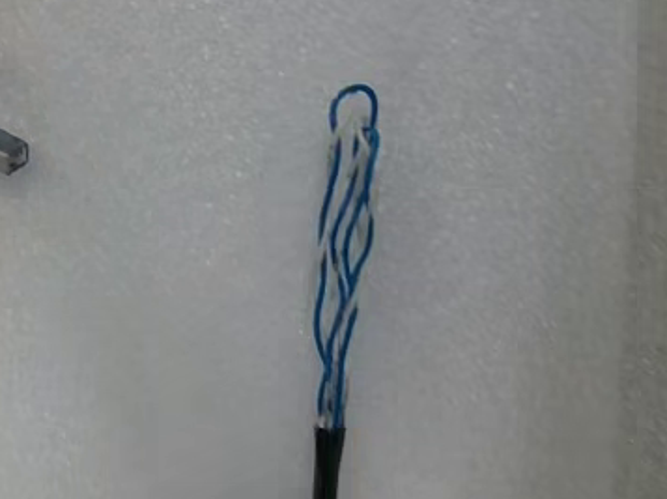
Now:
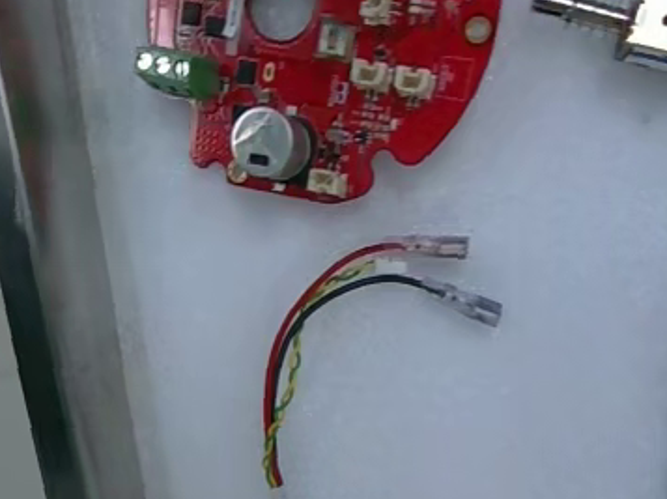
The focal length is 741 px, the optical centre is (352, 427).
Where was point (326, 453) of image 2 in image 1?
out of view
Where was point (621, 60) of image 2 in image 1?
out of view
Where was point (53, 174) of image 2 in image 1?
out of view
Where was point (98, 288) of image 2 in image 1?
out of view
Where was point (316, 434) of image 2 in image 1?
out of view
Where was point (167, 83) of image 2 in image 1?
out of view
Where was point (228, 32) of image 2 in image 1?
out of view
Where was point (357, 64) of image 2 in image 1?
out of view
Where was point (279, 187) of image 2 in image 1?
out of view
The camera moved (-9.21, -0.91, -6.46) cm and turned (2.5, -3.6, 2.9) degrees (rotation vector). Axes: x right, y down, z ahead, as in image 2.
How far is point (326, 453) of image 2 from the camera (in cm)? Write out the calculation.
Same point in image 1: out of view, so can't triangulate
Depth by eye ≈ 21.7 cm
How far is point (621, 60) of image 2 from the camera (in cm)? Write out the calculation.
Same point in image 1: out of view, so can't triangulate
Depth by eye ≈ 18.2 cm
